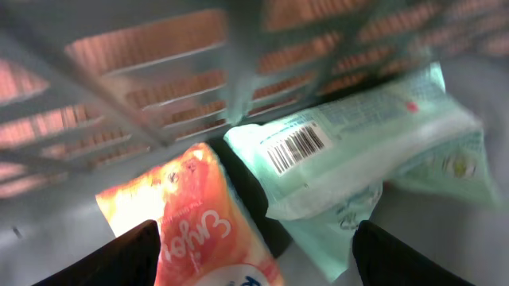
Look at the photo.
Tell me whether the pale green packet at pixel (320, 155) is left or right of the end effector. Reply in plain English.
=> The side of the gripper that the pale green packet at pixel (320, 155) is on is the right.
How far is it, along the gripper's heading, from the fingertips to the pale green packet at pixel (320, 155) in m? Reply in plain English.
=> Looking down the gripper's axis, the fingertips are behind the pale green packet at pixel (320, 155) by 0.027 m.
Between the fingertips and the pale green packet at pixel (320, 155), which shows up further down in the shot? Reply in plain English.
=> In the shot, the fingertips appear further down.
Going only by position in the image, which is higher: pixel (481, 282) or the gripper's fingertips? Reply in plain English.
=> The gripper's fingertips are higher in the image.
